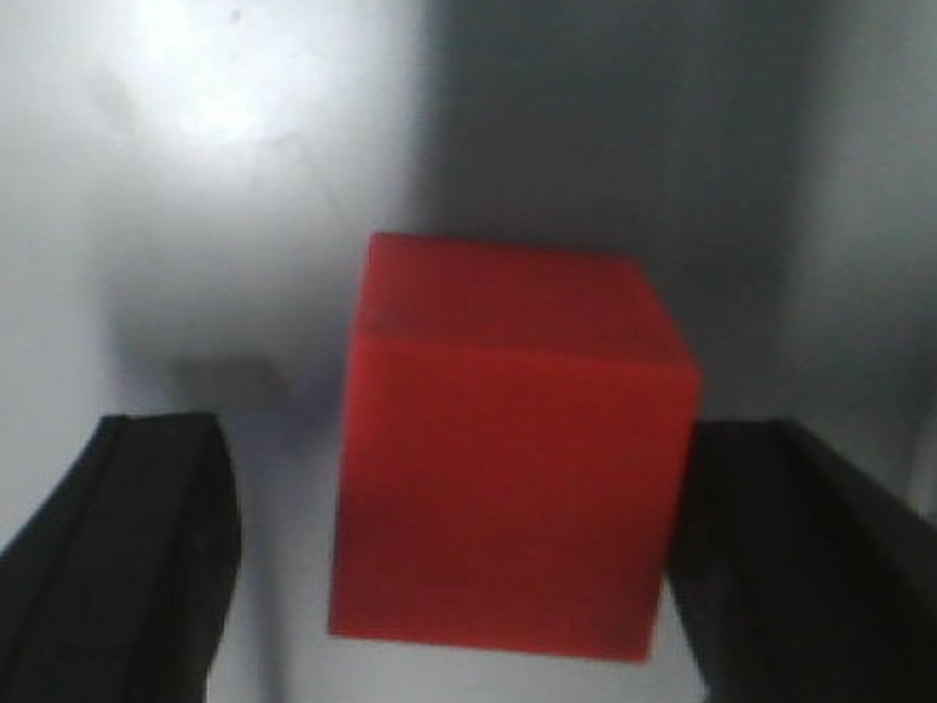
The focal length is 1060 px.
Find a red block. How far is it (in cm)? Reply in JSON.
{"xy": [526, 379], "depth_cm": 10.5}
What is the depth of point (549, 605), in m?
0.11
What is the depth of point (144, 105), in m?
0.14
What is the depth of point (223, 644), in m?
0.16
